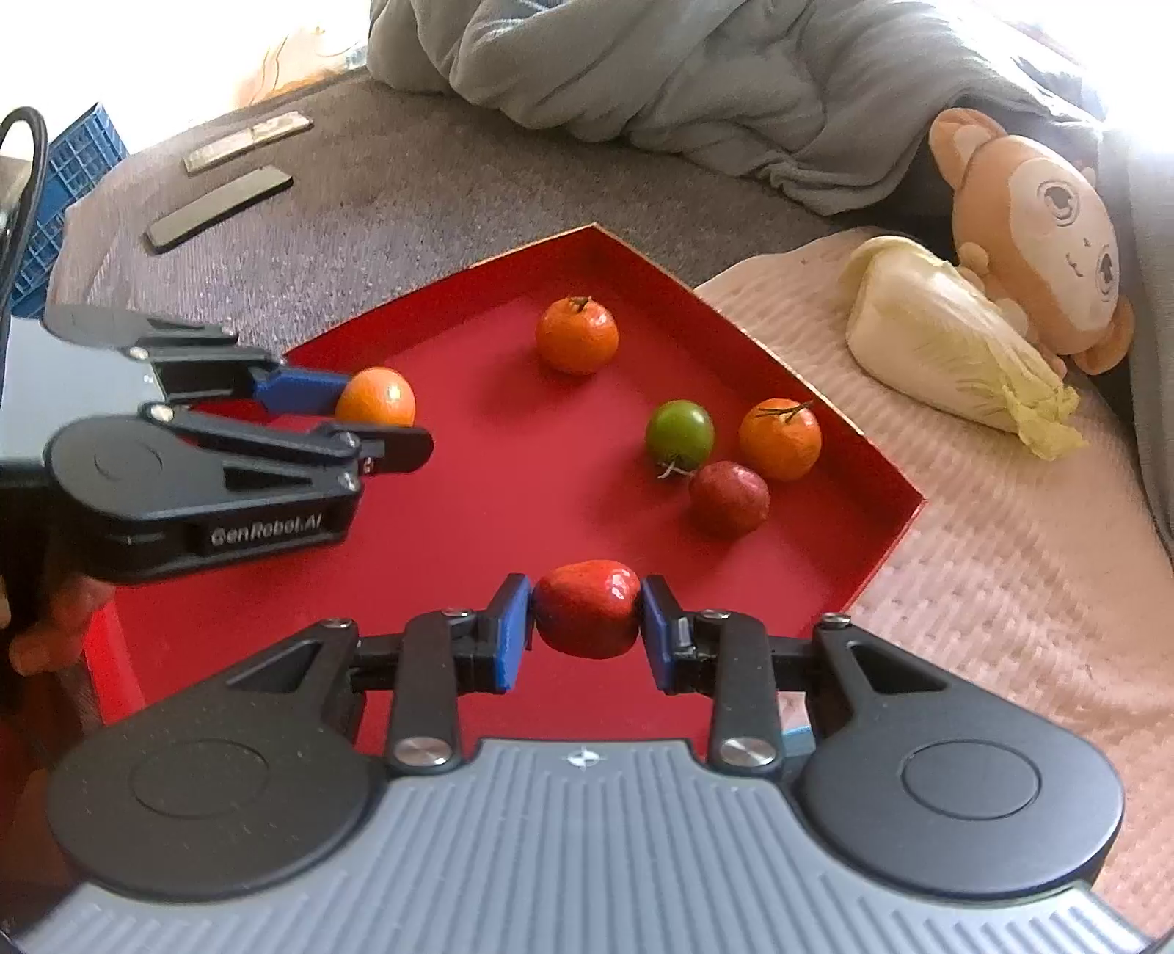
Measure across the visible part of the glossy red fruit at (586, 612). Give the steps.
Real size: about 2.4 cm
Edges: (586, 561), (586, 657)
Size in the image = 657 - 561 = 96 px
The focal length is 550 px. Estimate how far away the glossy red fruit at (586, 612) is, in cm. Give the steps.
Depth = focal length * real size / size in the image = 550 * 2.4 / 96 = 13.8 cm
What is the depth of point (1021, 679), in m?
0.192
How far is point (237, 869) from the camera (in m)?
0.033
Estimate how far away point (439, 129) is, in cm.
48.4
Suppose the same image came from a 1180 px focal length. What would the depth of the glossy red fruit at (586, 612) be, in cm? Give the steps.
Depth = focal length * real size / size in the image = 1180 * 2.4 / 96 = 29.5 cm
